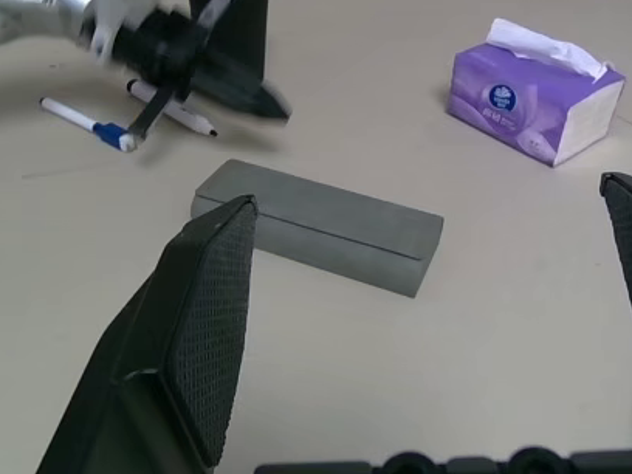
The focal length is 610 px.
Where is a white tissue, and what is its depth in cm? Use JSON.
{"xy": [508, 36], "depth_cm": 53.7}
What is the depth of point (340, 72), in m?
0.628
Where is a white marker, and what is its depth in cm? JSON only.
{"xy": [112, 133], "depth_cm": 47.1}
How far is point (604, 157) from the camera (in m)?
0.533
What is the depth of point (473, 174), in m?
0.492
